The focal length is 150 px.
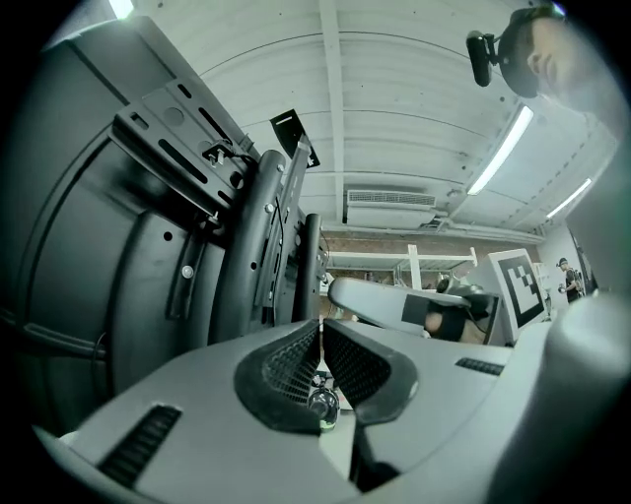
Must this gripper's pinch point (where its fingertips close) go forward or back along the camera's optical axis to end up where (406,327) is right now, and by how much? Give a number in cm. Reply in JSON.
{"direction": "back", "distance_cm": 2.2}

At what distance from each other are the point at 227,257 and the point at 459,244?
3.548 meters

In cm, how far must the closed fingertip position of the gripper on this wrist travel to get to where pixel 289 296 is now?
37.9

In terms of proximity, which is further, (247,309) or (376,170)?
(376,170)

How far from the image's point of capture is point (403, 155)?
1.471 m

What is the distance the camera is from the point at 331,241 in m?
2.616

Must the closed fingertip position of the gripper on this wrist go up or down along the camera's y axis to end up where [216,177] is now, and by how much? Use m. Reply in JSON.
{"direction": "up", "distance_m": 0.160}

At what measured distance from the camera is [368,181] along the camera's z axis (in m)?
1.939

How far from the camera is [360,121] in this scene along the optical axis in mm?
1214

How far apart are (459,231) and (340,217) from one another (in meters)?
2.224

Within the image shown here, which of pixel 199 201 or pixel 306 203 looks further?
pixel 306 203

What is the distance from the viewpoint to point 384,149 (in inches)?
57.49

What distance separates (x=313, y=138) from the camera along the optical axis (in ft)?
4.686

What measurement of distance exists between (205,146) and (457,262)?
8.711ft

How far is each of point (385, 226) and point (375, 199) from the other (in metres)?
0.697

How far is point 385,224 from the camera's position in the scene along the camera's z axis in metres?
2.378

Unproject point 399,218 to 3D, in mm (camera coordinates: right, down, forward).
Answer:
(1232, -508, 2145)

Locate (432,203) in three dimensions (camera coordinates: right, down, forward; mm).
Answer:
(1582, -672, 1783)

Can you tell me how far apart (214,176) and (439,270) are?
2.954 metres

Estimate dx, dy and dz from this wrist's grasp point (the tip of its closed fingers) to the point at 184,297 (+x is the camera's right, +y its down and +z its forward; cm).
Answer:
(-19.9, 1.3, 5.4)

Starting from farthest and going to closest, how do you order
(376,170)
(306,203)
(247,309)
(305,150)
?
(306,203), (376,170), (305,150), (247,309)

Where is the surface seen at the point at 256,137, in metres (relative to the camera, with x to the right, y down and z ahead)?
(-0.741, -1.326, 1.426)

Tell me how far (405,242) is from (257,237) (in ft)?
9.049

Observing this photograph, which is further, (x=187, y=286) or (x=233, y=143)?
(x=233, y=143)

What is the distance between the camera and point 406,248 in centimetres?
239.7

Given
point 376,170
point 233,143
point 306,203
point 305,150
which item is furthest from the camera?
point 306,203

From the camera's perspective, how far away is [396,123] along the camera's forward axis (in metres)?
1.155
